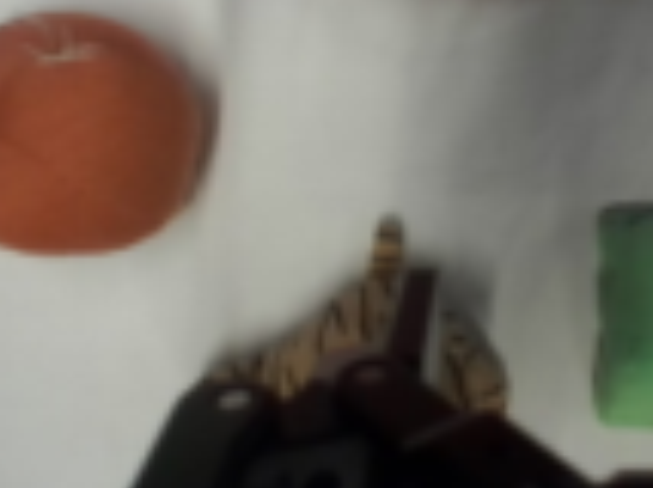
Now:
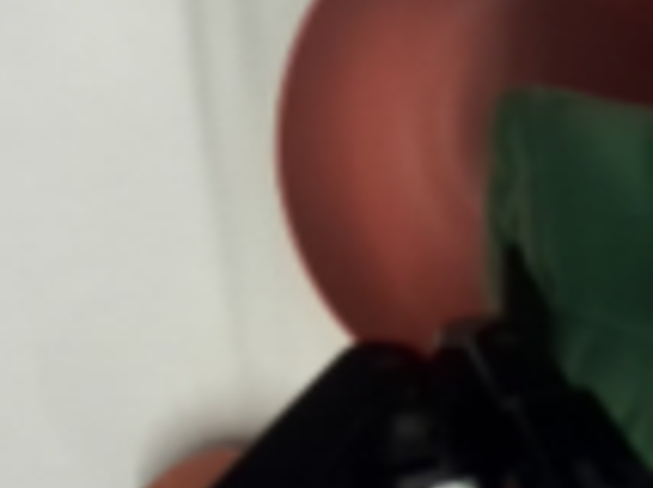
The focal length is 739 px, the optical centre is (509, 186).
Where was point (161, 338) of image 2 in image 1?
out of view
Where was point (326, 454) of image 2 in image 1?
on the gripper
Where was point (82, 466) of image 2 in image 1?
out of view
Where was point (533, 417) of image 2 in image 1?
on the gripper
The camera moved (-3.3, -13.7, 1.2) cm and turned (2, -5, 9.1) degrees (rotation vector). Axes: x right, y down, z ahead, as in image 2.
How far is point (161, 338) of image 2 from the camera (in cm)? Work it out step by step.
Same point in image 1: out of view, so can't triangulate
Depth by eye ≈ 30.5 cm
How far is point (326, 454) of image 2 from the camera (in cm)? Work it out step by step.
Same point in image 1: it moves with the camera, so can't triangulate
Depth by eye ≈ 9.3 cm
